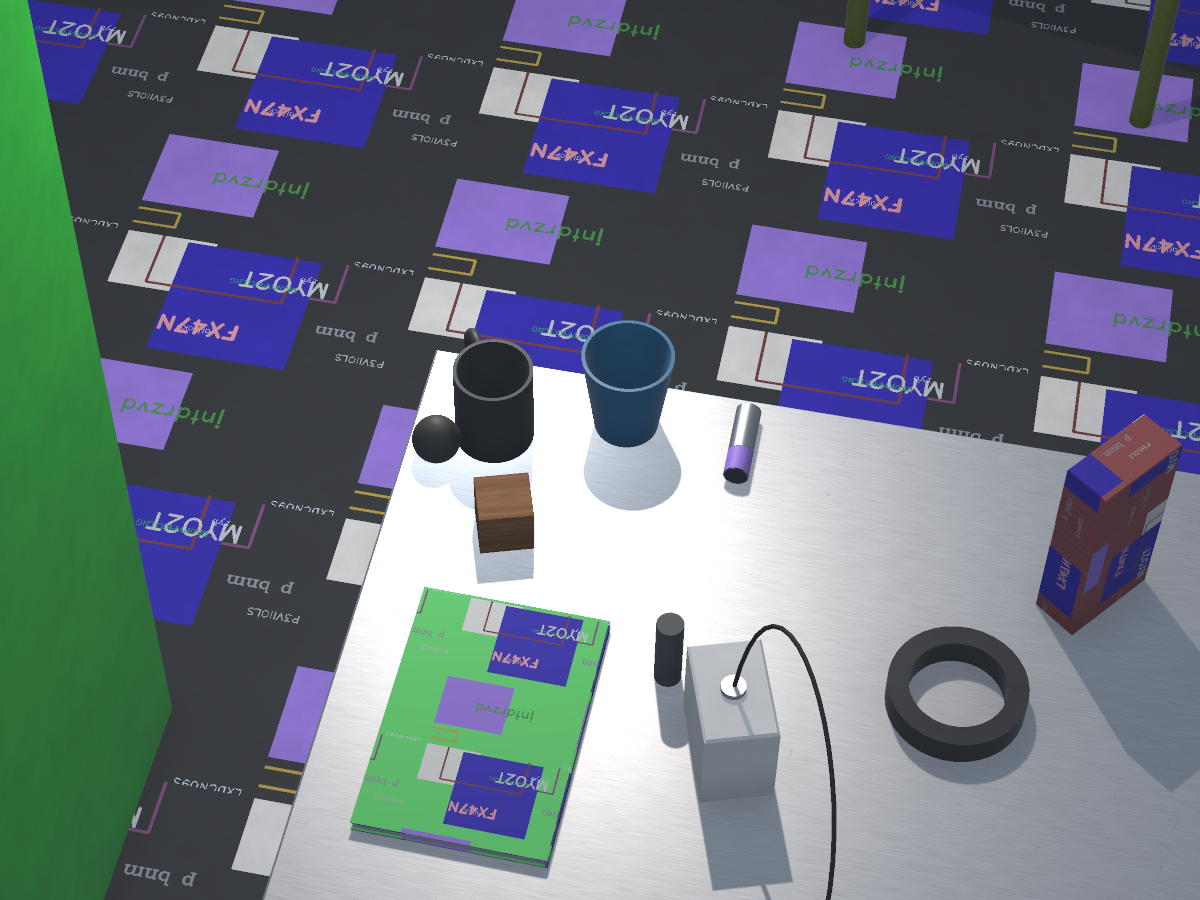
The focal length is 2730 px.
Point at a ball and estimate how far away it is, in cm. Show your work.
Pixel: (436, 438)
Opposite edges: (412, 439), (460, 439)
Size in the image = 460 − 412 = 48 px
Real size ≈ 3.9 cm
Depth = focal length × real size / size in the image = 2730 × 3.9 / 48 = 221.8 cm
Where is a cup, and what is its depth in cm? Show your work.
Pixel: (627, 380)
Opposite edges: (628, 320), (628, 446)
Size in the image = 446 − 320 = 126 px
Real size ≈ 10.4 cm
Depth = focal length × real size / size in the image = 2730 × 10.4 / 126 = 225.3 cm
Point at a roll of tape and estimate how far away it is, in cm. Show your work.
Pixel: (942, 734)
Opposite edges: (886, 682), (1026, 705)
Size in the image = √((1026 − 886)² + (705 − 682)²) = 142 px
Real size ≈ 10.7 cm
Depth = focal length × real size / size in the image = 2730 × 10.7 / 142 = 205.7 cm
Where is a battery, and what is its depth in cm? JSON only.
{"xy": [742, 443], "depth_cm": 222.6}
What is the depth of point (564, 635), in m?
2.119
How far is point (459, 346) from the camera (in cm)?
319.8
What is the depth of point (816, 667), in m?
2.115
